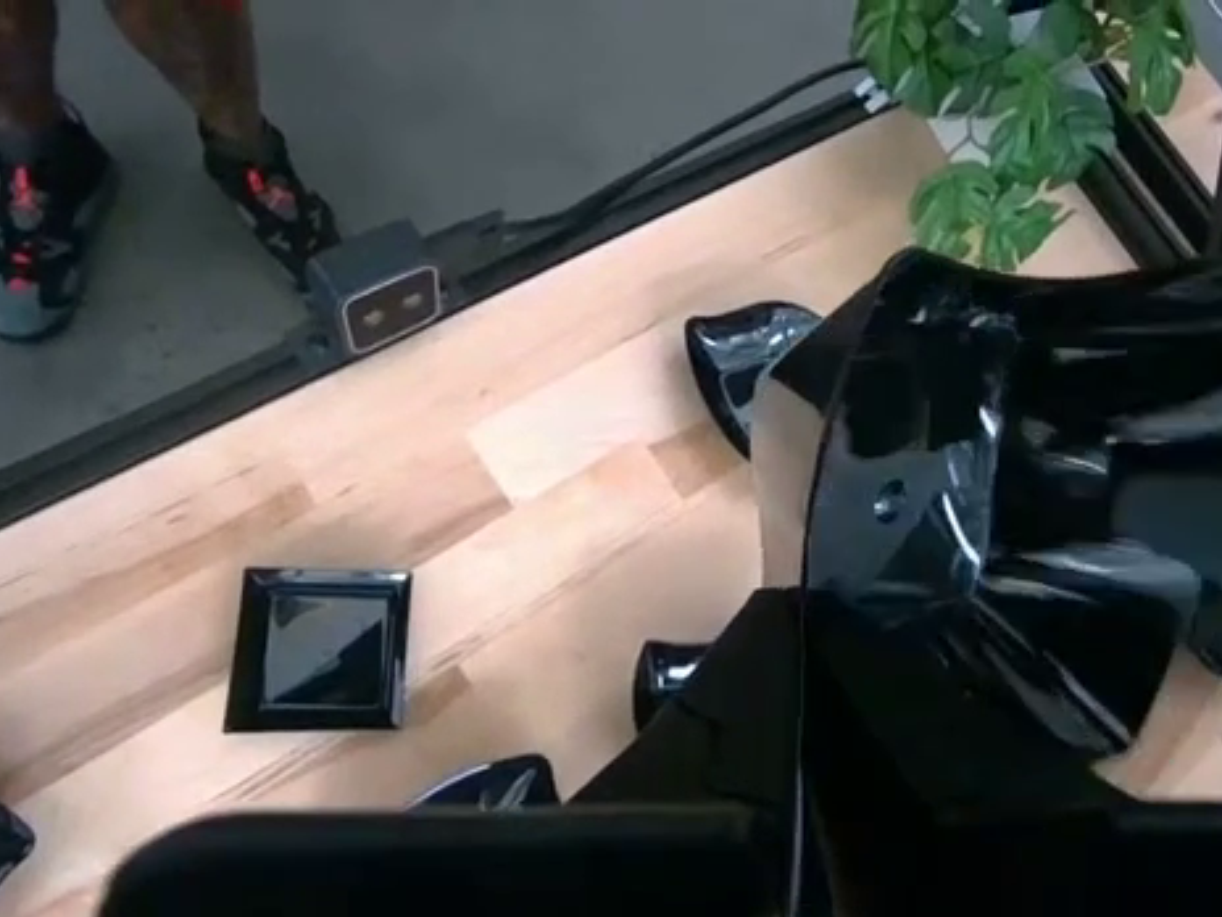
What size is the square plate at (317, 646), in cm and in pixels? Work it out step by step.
Real size ≈ 6.2 cm
Opposite edges: (315, 730), (319, 570)
Apparent size = √((319 − 315)² + (730 − 570)²) = 160 px
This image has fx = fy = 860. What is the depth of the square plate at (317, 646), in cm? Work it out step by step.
Distance from the camera = focal length × real size / apparent size = 860 × 6.2 / 160 = 33.3 cm
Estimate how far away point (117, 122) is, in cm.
118.7
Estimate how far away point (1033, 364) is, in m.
0.128
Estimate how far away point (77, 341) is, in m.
1.094
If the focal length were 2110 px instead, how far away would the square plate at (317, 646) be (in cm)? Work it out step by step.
Distance from the camera = focal length × real size / apparent size = 2110 × 6.2 / 160 = 81.8 cm
